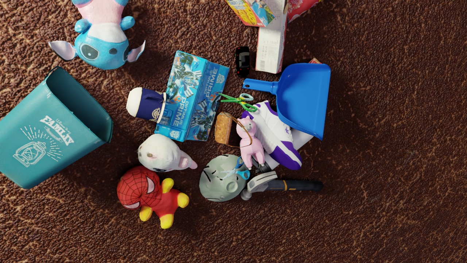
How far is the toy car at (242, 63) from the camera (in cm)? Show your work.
Opposite edges: (242, 46), (243, 77)
True span across the line of sight: about 9.2 cm
Span in the image = sqrt((243 - 242)^2 + (77 - 46)^2) = 31 px
Focal length: about 330 px
Distance from the camera = focal length * true span / span in the image = 330 * 9.2 / 31 = 97.9 cm
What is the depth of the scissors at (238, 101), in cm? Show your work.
Opposite edges: (219, 93), (256, 107)
True span across the line of sight: about 11.9 cm
Span in the image = sqrt((256 - 219)^2 + (107 - 93)^2) = 40 px
Distance from the camera = focal length * true span / span in the image = 330 * 11.9 / 40 = 98.2 cm
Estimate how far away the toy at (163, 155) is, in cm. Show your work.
Opposite edges: (139, 161), (195, 161)
True span across the line of sight: about 15.7 cm
Span in the image = 195 - 139 = 56 px
Distance from the camera = focal length * true span / span in the image = 330 * 15.7 / 56 = 92.5 cm
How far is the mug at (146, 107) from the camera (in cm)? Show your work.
Opposite edges: (127, 100), (164, 108)
True span across the line of sight: about 10.1 cm
Span in the image = sqrt((164 - 127)^2 + (108 - 100)^2) = 38 px
Distance from the camera = focal length * true span / span in the image = 330 * 10.1 / 38 = 87.7 cm
